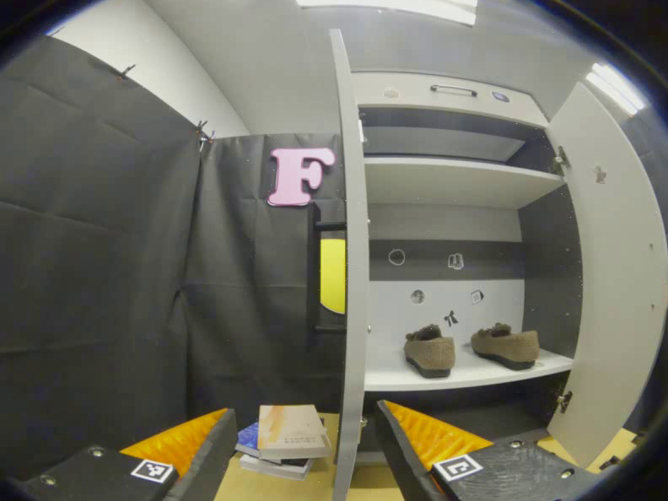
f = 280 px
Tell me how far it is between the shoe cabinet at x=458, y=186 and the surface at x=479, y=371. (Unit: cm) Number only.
49.2
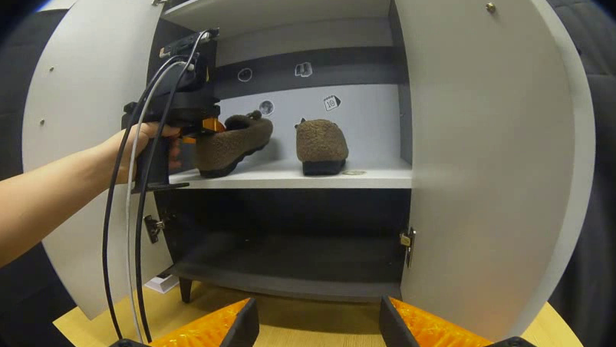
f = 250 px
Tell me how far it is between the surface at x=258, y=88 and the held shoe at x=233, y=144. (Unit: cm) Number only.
28.2
